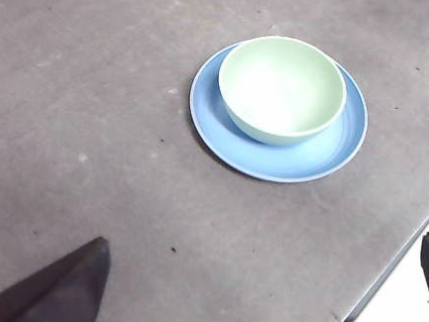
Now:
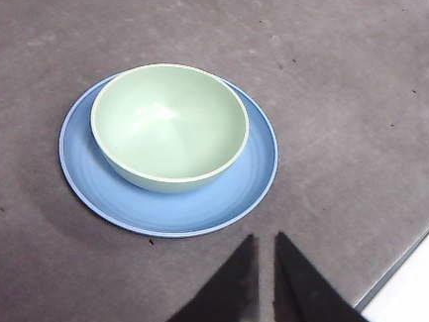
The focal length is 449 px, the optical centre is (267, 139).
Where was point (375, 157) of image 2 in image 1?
[380, 143]
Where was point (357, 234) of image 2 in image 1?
[365, 223]
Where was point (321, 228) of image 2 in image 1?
[331, 221]
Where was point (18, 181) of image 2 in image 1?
[47, 205]
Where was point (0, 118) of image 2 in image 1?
[22, 144]
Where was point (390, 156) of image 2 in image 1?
[396, 140]
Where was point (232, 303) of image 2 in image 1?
on the gripper
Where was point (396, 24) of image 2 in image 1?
out of view
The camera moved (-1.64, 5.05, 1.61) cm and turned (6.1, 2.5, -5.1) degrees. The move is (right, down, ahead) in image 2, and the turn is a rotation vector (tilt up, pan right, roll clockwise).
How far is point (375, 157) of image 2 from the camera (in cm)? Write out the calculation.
Match in image 1: (380, 143)
Lens distortion: small
With the camera's turn undone = (380, 143) rotated by (-6.1, -2.5, 5.1) degrees = (357, 200)
Shift in y = 200 - 157 = 43 px
Pixels from centre = 200 - 139 = 61 px
Depth = (focal length * move down - pixels from centre * move ahead) / shift = (449 * 5.05 - 61 * 1.61) / 43 = (2267.45 - 98.21) / 43 = 2169.24 / 43 = 50.4 cm
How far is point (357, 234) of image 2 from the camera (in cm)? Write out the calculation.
Match in image 1: (365, 223)
Lens distortion: small
With the camera's turn undone = (365, 223) rotated by (-6.1, -2.5, 5.1) degrees = (337, 280)
Shift in y = 280 - 234 = 46 px
Pixels from centre = 280 - 139 = 141 px
Depth = (focal length * move down - pixels from centre * move ahead) / shift = (449 * 5.05 - 141 * 1.61) / 46 = (2267.45 - 227.01) / 46 = 2040.44 / 46 = 44.4 cm
